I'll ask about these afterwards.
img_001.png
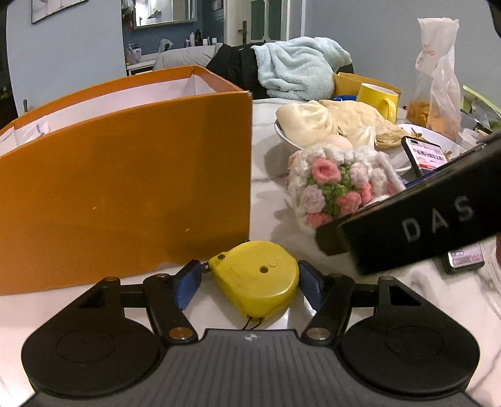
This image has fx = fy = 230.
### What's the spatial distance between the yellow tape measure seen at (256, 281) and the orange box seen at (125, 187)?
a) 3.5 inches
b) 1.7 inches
a

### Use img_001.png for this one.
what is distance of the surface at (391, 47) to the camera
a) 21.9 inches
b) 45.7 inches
a

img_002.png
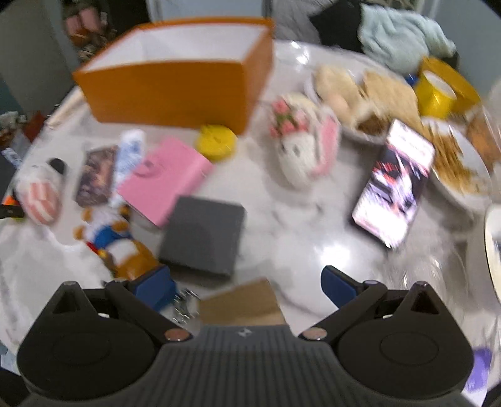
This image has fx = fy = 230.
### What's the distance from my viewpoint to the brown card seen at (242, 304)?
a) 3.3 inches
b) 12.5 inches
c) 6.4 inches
c

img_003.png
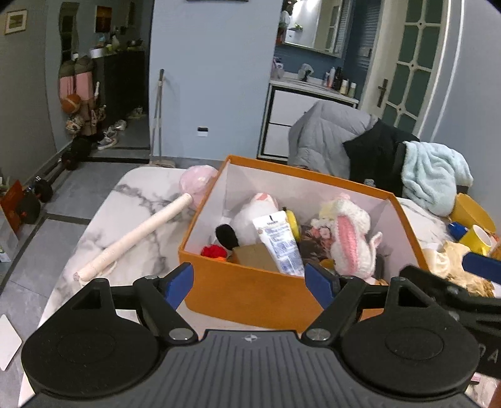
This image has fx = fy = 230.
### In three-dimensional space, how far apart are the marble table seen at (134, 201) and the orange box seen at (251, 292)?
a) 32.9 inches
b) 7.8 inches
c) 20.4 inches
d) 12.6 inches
d

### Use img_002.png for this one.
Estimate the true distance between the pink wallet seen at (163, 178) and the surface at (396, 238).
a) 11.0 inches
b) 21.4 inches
a

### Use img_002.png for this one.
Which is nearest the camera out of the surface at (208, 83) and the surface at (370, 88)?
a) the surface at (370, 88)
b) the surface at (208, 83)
b

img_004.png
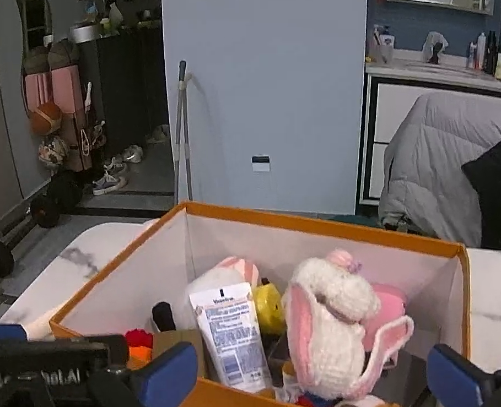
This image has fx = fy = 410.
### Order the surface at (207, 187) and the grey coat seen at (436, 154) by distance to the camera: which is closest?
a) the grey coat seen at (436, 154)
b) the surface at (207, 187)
a

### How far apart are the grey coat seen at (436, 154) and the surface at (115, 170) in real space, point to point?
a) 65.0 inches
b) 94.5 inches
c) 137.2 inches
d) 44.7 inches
b

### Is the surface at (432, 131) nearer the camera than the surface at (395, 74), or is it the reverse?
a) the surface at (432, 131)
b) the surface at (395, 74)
a

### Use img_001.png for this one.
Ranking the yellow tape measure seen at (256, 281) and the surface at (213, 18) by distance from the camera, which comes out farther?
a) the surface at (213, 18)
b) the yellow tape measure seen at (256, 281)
a

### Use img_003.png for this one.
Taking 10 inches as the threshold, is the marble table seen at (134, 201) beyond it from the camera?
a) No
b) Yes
b

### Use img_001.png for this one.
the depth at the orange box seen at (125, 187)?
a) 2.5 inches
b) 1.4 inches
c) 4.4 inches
c

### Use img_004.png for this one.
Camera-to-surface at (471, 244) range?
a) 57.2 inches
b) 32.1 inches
b

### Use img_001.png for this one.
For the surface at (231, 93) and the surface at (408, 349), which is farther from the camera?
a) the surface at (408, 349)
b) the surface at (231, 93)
b

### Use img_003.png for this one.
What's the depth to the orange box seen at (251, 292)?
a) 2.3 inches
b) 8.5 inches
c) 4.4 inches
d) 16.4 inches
b

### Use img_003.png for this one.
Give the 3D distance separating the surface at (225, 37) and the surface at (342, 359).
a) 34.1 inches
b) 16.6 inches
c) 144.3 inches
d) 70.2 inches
d

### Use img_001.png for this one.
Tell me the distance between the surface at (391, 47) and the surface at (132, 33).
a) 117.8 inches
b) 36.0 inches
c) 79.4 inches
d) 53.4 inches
c

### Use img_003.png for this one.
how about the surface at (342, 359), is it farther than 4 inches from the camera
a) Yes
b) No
b

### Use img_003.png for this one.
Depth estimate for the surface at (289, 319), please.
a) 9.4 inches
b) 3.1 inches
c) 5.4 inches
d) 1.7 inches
a

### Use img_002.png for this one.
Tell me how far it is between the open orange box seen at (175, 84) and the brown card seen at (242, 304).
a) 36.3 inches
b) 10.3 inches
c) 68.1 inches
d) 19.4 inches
b

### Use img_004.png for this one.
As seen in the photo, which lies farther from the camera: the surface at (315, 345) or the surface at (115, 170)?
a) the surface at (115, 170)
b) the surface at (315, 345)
a

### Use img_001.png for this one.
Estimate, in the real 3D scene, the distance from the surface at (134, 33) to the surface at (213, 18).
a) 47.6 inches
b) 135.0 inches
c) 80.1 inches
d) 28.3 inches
d

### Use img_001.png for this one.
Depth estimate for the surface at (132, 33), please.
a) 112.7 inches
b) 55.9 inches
b

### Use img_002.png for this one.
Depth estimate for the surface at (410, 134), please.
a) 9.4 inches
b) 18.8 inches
a

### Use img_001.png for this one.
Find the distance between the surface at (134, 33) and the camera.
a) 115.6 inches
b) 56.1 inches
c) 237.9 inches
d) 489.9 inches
b

